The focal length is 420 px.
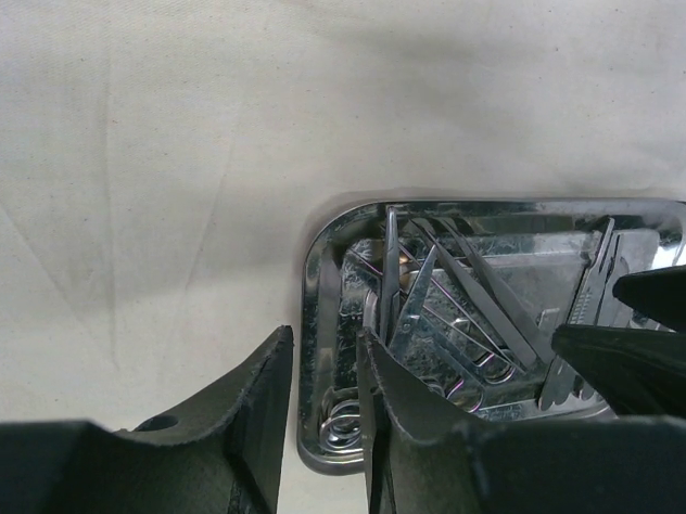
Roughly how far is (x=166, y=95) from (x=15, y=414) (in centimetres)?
15.7

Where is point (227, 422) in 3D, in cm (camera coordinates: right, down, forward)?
(-1.9, 2.8, 7.1)

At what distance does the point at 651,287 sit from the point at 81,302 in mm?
236

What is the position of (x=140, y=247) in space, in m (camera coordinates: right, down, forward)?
(-0.083, -0.004, 0.175)

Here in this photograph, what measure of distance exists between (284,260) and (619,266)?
0.659 ft

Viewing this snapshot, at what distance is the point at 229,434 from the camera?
66 millimetres

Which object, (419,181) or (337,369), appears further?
(337,369)

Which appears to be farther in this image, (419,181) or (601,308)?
(601,308)

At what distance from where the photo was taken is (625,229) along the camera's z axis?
240 millimetres

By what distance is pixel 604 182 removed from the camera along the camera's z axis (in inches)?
8.83

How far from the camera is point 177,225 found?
0.175 metres

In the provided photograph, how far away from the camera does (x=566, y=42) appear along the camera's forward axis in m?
0.187

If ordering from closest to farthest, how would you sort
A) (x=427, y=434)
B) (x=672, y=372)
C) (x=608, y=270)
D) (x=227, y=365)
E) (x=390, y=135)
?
(x=427, y=434) < (x=672, y=372) < (x=390, y=135) < (x=227, y=365) < (x=608, y=270)

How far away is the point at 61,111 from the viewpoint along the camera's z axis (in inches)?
5.85

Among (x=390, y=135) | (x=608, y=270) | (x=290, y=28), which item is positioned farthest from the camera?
(x=608, y=270)

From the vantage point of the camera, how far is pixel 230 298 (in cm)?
19.4

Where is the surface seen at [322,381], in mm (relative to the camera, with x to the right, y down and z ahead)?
(-11, 66, 223)

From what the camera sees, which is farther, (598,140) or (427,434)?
(598,140)

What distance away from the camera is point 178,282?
7.27 inches

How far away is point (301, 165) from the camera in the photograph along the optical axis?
178 mm

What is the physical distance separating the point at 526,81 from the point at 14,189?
0.213 m

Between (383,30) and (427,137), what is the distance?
0.155ft

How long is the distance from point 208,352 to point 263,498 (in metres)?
0.122
